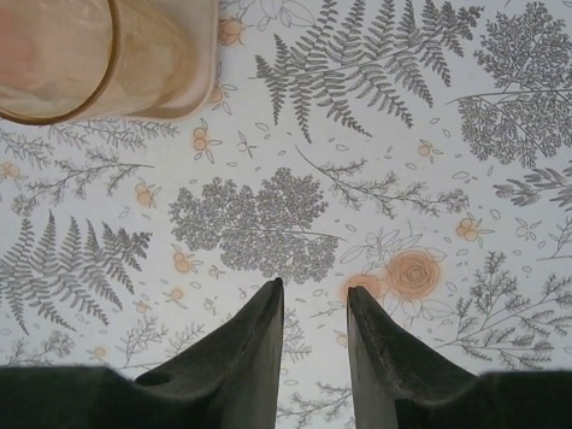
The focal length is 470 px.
**Question:** What's the range from the camera to the point at x=529, y=57?
**Answer:** 31.2 centimetres

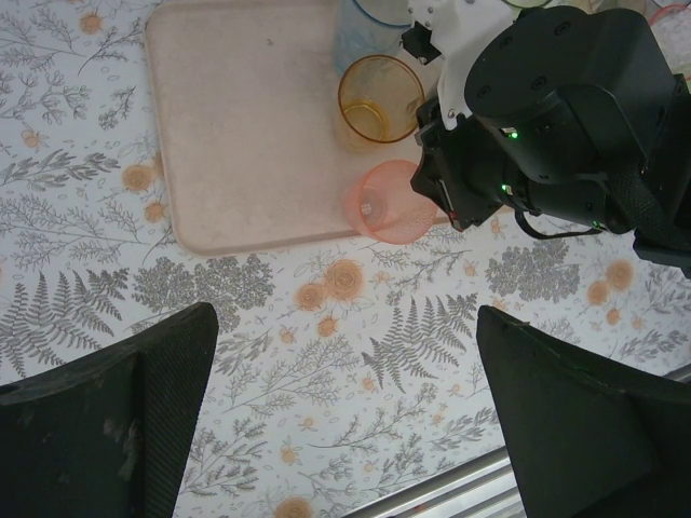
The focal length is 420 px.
**Question:** What's the range from the camera to the point at x=30, y=295?
**Answer:** 41.9 centimetres

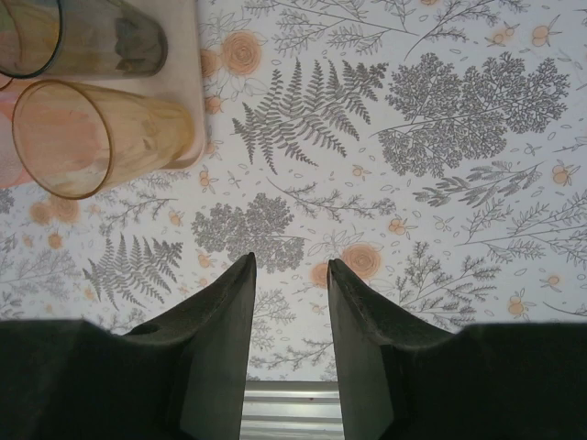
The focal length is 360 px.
**Question:** What's the range from the camera to the point at x=237, y=359?
**Answer:** 10.3 centimetres

